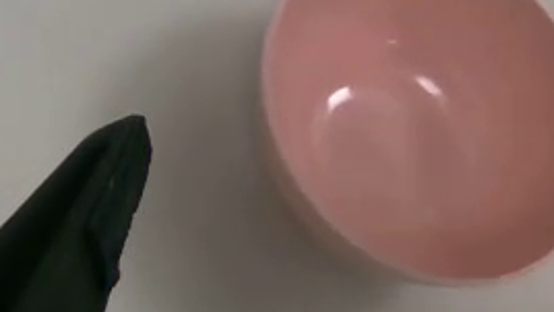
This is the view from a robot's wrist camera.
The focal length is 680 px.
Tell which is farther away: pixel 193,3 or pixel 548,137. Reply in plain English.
When pixel 193,3 and pixel 548,137 are compared by camera distance, the farther is pixel 193,3.
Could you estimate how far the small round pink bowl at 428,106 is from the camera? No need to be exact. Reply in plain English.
In this image, the depth of the small round pink bowl at 428,106 is roughly 0.34 meters.
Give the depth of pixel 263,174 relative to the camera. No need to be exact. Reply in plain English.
In camera coordinates, pixel 263,174 has a depth of 0.32 meters.
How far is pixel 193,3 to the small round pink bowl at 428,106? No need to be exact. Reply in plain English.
The estimated distance from the small round pink bowl at 428,106 to pixel 193,3 is 0.13 meters.
